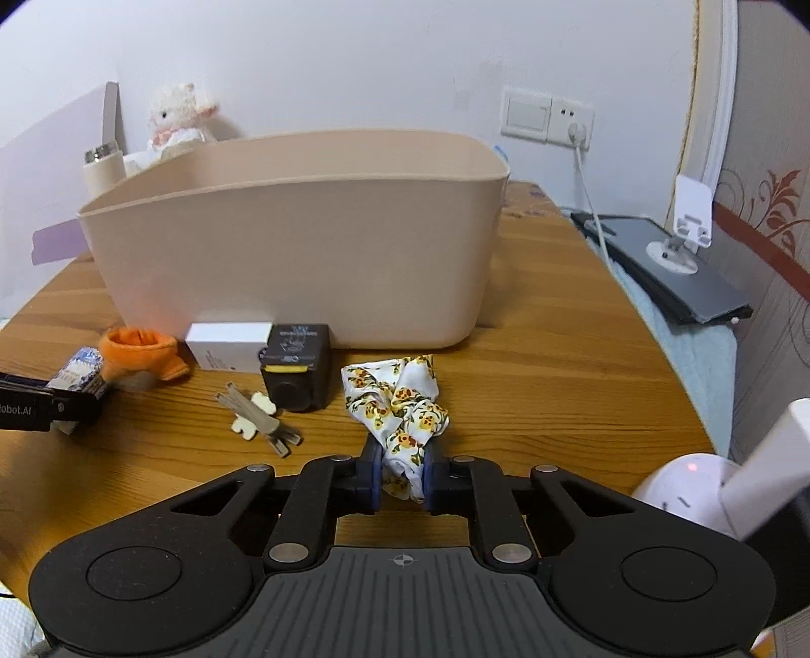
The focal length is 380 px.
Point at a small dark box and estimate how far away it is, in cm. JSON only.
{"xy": [293, 359], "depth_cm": 19.8}
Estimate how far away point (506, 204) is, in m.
0.512
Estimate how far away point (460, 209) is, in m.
0.176
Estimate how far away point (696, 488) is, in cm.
13.4
